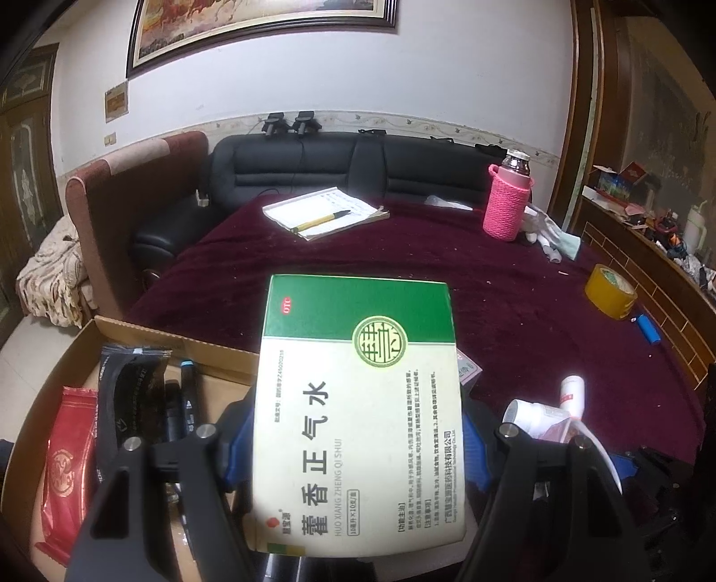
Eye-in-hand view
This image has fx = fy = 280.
Question: How far are the surface at (275,109) and the surface at (277,425) from each other?
Answer: about 68.8 in

Question: How far does the camera sit from the surface at (275,109)?
Answer: about 50.5 in

Question: In terms of distance to the camera, which is greater: the surface at (460,431) or the surface at (450,311)?
Answer: the surface at (450,311)

Question: Which object, the surface at (538,293) or the surface at (407,199), has more distance to the camera?
Answer: the surface at (407,199)

Question: Farther one, the surface at (277,425) or the surface at (253,89)?
Answer: the surface at (253,89)

